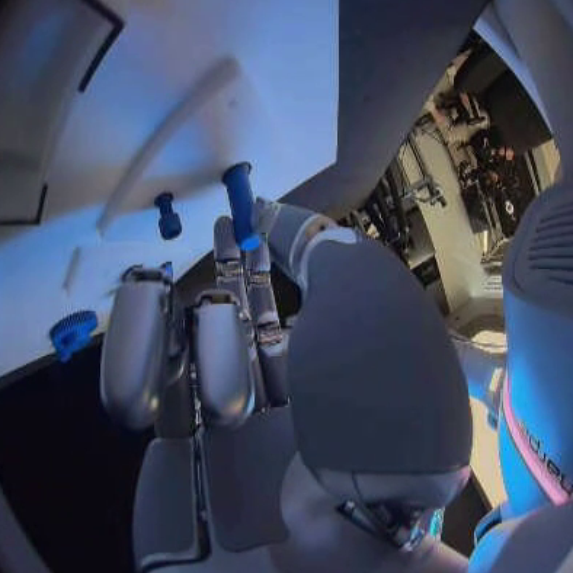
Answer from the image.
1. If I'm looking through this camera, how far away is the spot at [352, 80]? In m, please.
About 0.099 meters.
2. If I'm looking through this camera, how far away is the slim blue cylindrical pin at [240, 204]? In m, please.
About 0.119 meters.
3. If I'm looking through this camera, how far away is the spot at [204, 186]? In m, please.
About 0.120 meters.
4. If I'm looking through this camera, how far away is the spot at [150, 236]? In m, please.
About 0.128 meters.
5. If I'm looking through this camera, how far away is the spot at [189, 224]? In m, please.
About 0.154 meters.
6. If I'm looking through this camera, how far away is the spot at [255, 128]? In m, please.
About 0.101 meters.
